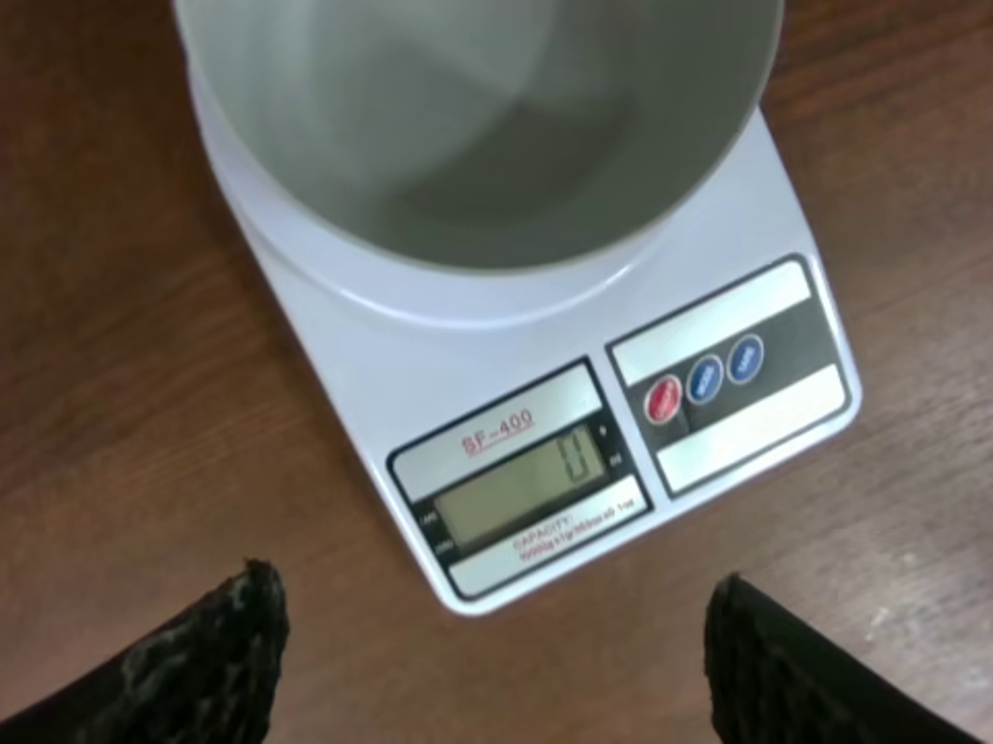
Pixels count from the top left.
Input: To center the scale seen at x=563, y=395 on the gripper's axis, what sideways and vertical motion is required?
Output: 1.7 cm right, 2.3 cm down
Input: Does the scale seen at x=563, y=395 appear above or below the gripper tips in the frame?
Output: above
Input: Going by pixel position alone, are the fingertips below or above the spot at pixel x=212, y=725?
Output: above
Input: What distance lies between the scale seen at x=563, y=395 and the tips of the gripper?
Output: 11.3 cm
